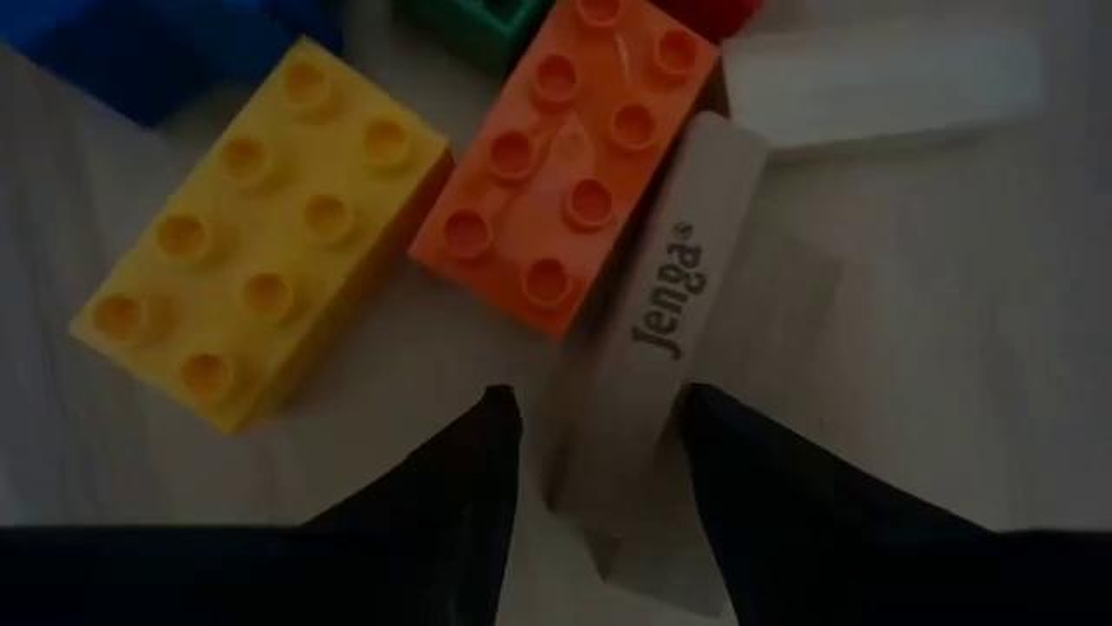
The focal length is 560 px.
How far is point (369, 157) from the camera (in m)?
0.090
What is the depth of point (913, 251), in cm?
12.5
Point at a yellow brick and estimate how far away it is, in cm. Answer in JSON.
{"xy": [252, 226], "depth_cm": 9.0}
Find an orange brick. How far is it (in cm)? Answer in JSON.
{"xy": [565, 166], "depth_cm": 9.4}
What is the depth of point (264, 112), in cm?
8.8
